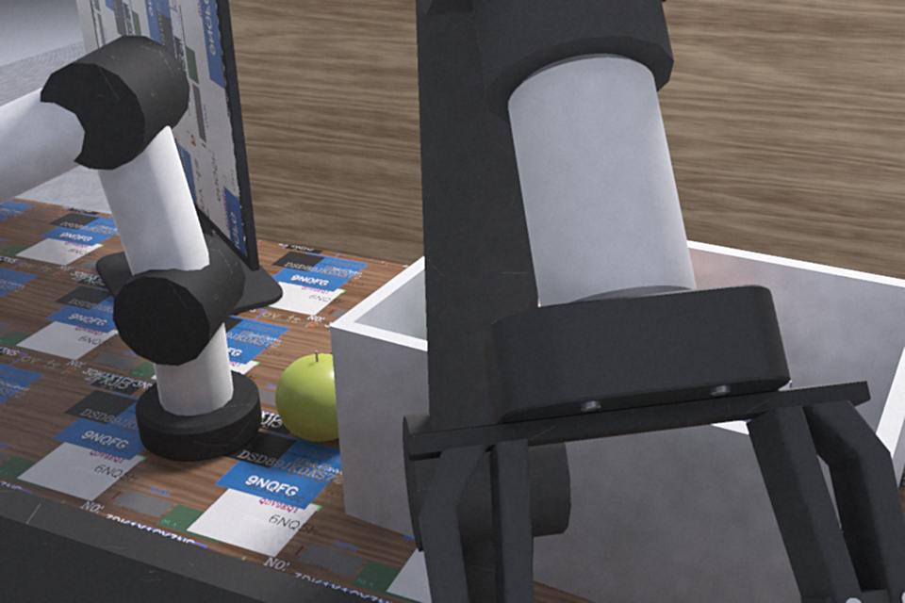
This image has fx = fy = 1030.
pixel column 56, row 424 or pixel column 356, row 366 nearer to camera Pixel column 356, row 366
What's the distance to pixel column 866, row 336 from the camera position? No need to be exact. Approx. 81 cm
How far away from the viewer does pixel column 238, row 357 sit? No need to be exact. Approx. 105 cm
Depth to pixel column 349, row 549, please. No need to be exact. Approx. 78 cm
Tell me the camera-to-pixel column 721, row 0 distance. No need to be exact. Approx. 128 cm
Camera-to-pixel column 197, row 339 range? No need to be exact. Approx. 84 cm
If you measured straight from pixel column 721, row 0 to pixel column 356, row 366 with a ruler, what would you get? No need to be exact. Approx. 79 cm
